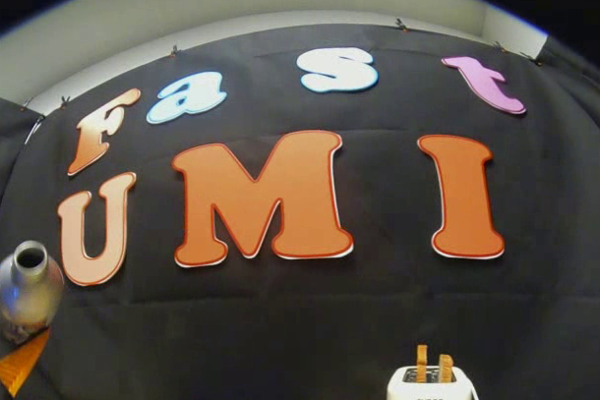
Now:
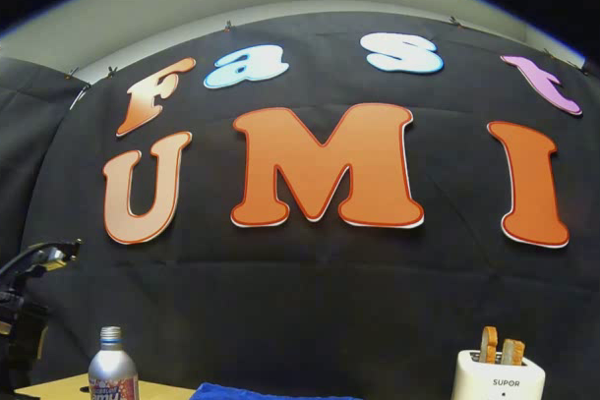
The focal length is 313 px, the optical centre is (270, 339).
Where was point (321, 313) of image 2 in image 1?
[263, 342]
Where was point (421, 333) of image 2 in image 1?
[362, 353]
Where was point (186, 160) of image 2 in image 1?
[132, 201]
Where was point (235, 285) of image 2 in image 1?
[184, 321]
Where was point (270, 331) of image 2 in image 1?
[220, 362]
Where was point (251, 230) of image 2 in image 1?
[194, 269]
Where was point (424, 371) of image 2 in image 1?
[369, 388]
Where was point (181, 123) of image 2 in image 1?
[126, 162]
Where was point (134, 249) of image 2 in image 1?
[91, 290]
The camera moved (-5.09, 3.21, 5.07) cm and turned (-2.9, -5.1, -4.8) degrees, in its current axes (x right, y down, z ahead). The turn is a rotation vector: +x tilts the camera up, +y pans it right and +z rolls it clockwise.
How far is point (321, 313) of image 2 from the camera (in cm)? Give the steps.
In image 1: (263, 342)
Lens distortion: small
With the camera's turn undone = (263, 342) rotated by (2.9, 5.1, 4.8) degrees = (291, 327)
Parallax in x = 291 - 321 = -30 px
Pixels from centre = 291 - 270 = 21 px
Depth = (focal length · move right - pixels from centre · move ahead) / parallax = (313 · (-5.09) - 21 · 5.07) / (-30) = (-1593.17 - 106.47) / (-30) = -1699.64 / (-30) = 56.7 cm
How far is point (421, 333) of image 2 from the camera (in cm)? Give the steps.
In image 1: (362, 353)
Lens distortion: too large to triangulate
Depth ≈ 52.1 cm
